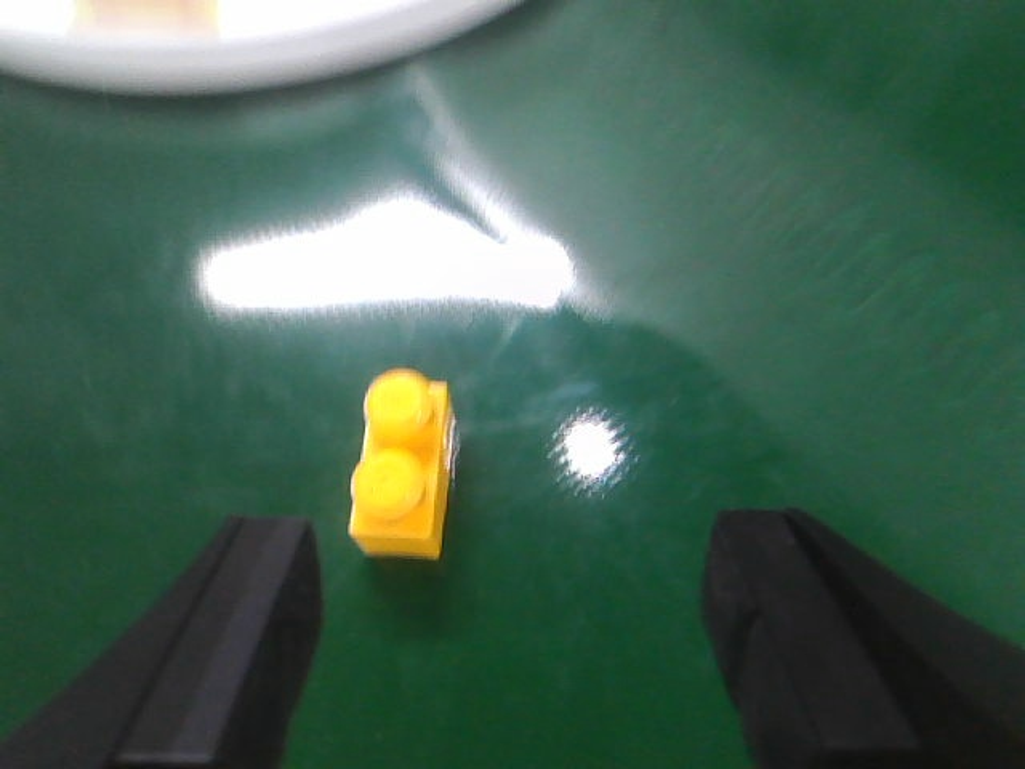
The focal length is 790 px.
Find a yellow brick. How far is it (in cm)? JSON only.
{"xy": [404, 471], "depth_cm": 28.6}
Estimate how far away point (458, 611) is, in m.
0.317
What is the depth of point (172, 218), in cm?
40.6
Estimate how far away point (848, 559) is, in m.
0.096
